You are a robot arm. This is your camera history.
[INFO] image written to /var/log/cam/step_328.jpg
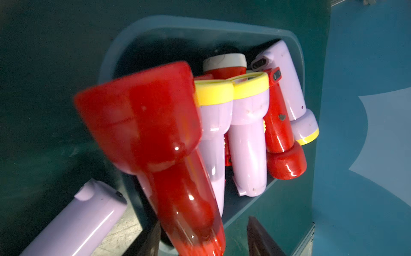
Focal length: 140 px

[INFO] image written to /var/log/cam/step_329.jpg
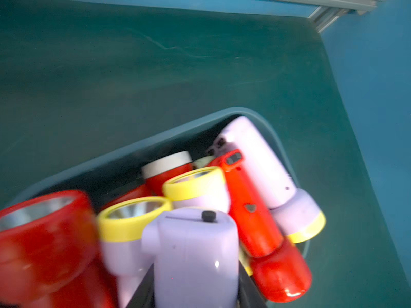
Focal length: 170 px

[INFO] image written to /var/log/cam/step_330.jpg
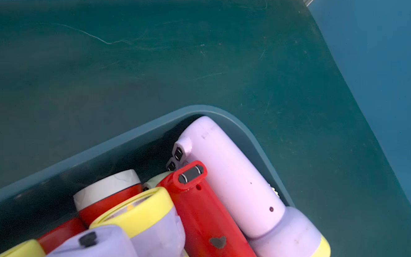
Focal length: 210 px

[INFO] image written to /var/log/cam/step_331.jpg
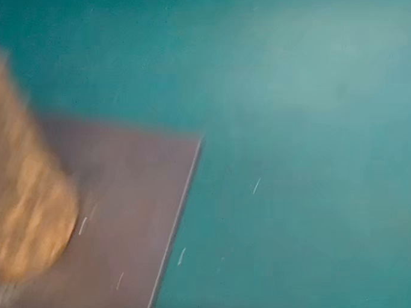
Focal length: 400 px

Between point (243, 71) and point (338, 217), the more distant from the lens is point (243, 71).
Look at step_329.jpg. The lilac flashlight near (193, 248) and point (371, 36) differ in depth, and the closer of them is the lilac flashlight near (193, 248).
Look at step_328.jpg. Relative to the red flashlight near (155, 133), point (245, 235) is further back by 22.8 centimeters.
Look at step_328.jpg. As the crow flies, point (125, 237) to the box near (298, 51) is 28.3 centimeters.
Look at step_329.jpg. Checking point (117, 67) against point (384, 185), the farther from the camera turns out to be point (384, 185).
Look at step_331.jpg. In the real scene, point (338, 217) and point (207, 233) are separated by 6.1 centimeters, point to point.
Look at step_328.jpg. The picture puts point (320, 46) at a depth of 37.0 centimeters.
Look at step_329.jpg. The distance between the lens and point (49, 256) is 7.4 centimeters.
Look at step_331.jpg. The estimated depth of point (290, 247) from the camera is 17.9 centimeters.
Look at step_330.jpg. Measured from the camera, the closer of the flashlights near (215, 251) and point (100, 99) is the flashlights near (215, 251).
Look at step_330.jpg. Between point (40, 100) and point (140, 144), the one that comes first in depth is point (140, 144).
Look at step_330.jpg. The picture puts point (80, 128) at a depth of 17.2 centimeters.
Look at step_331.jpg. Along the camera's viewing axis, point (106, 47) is 26.0 centimeters out.
